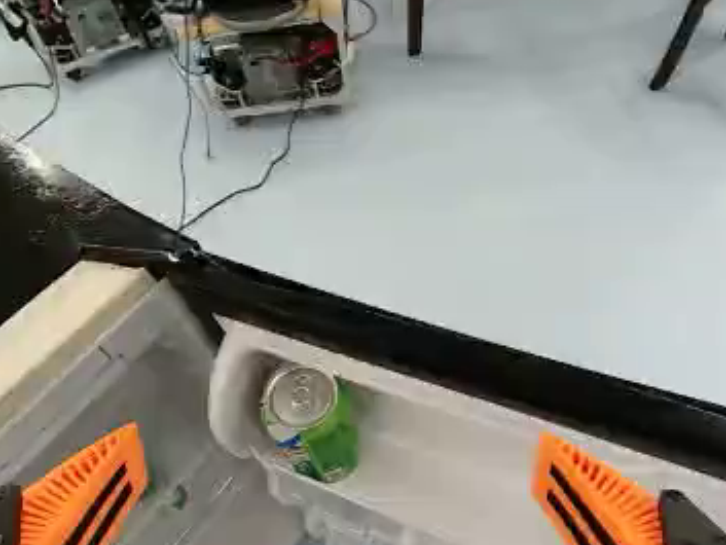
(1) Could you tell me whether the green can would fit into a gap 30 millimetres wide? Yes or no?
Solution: no
